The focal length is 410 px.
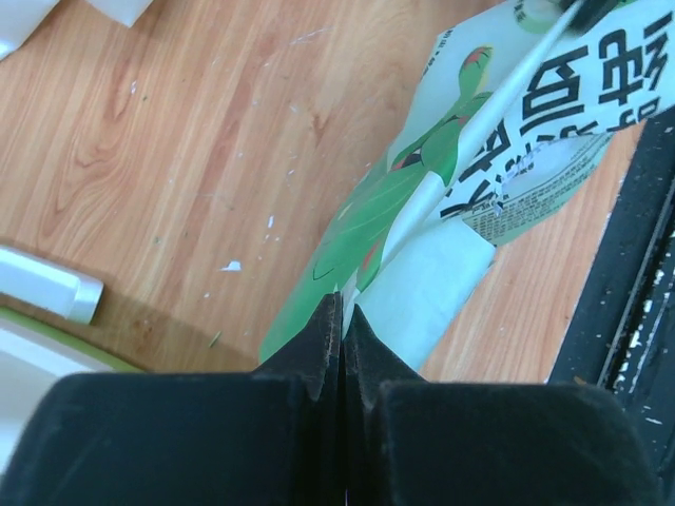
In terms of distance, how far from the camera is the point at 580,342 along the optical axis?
0.920ft

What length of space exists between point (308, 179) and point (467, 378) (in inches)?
6.81

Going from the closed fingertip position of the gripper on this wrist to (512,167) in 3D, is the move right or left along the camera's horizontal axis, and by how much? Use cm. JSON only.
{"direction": "right", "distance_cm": 6.6}

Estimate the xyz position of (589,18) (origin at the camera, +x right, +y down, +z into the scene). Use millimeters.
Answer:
(79, -77, 132)

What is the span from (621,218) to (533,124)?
173 millimetres

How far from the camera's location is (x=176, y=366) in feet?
0.973

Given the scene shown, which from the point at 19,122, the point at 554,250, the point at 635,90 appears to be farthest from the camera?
the point at 19,122

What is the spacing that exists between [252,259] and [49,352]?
129 mm

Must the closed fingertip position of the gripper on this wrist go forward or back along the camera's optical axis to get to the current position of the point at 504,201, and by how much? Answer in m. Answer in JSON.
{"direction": "forward", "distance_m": 0.034}

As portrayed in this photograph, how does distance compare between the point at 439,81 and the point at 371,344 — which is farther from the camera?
the point at 439,81

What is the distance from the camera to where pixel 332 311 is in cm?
12.6

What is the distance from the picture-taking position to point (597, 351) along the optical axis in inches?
10.97

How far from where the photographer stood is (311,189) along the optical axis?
0.953 feet

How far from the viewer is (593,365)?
27.8 cm

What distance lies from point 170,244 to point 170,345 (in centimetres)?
7.4

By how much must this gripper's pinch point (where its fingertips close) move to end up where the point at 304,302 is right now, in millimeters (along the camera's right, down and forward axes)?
(-15, 0, 17)

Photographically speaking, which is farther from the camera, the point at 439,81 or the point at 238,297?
the point at 238,297

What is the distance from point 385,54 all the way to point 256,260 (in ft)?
0.563

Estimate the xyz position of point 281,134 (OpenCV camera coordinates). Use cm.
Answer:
(-4.5, -8.8, 29.5)

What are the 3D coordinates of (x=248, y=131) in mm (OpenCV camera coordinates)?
(-70, -91, 299)

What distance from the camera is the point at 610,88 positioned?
149mm

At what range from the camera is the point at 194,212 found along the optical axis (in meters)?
0.301

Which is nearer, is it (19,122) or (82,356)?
(82,356)

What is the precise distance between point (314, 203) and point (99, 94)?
0.632ft

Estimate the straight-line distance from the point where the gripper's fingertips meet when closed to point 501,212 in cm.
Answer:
9.3

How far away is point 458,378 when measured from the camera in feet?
0.889

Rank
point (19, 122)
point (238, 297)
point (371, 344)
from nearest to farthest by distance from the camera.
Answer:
point (371, 344) < point (238, 297) < point (19, 122)
